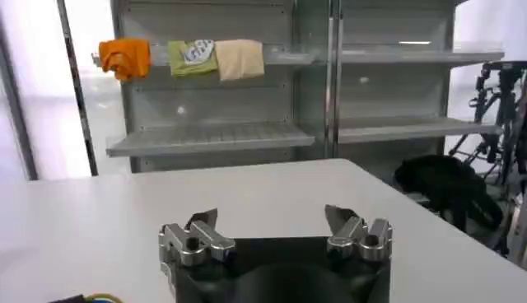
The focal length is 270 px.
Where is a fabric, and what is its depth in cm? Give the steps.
Pixel: (123, 53)
Endpoints: (100, 59), (150, 59)
Span in pixels = 150 − 100 = 50 px
True span ≈ 18.4 cm
Distance = focal length × true span ÷ span in pixels = 270 × 18.4 ÷ 50 = 99.4 cm
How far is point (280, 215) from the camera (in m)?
0.442
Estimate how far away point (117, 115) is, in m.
1.635
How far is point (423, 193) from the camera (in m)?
1.375
